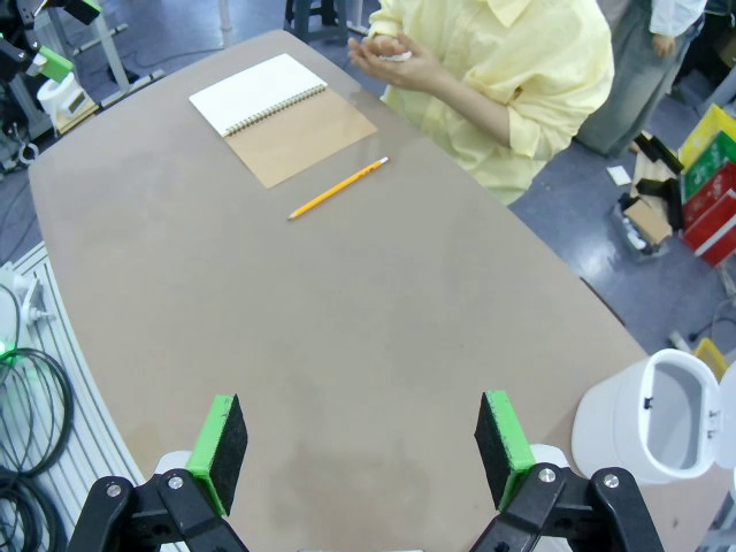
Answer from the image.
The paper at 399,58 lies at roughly 0.582m from the camera.
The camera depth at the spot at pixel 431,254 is 0.538m.
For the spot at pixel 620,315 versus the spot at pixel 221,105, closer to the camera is the spot at pixel 221,105.
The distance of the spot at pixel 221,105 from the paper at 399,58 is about 0.310m.
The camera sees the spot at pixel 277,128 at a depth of 0.624m.
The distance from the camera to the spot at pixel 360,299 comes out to 0.502m.
